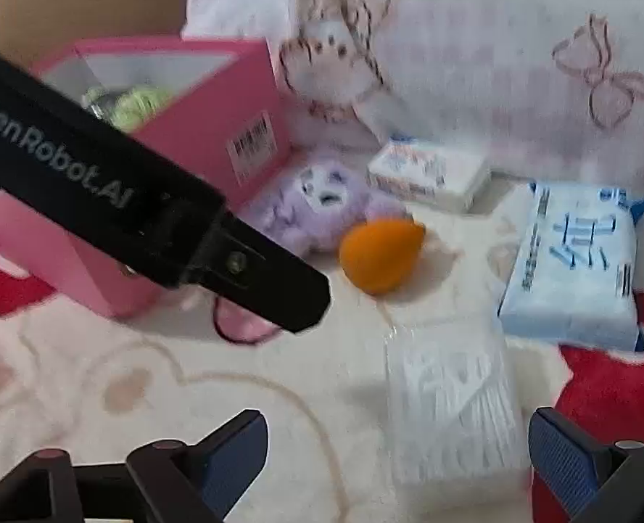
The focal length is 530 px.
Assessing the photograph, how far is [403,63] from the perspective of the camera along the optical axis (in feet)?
1.256

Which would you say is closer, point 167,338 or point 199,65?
point 167,338

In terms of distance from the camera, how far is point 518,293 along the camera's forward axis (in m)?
0.283

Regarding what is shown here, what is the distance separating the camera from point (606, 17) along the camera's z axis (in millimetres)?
296

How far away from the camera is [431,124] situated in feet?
1.267

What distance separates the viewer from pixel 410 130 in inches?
15.54

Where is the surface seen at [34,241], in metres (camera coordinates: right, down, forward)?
(-0.201, -0.017, 0.339)

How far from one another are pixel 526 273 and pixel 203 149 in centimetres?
22.5

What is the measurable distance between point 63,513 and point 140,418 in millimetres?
233

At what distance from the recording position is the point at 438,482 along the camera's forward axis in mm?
209

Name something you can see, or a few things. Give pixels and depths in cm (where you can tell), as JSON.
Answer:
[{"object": "pink box", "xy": [226, 114], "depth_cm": 36.9}, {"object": "clear packet", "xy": [451, 411]}, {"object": "bed", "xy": [284, 397], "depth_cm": 27.9}]

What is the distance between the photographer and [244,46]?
1.287ft

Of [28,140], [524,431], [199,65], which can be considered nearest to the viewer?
[28,140]

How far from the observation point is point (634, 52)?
0.945 ft

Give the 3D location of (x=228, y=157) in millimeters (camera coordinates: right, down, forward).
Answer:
(-69, -75, 384)

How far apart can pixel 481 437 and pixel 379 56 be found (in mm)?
292

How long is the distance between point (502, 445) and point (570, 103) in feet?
0.764

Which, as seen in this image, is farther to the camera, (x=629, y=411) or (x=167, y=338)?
(x=167, y=338)
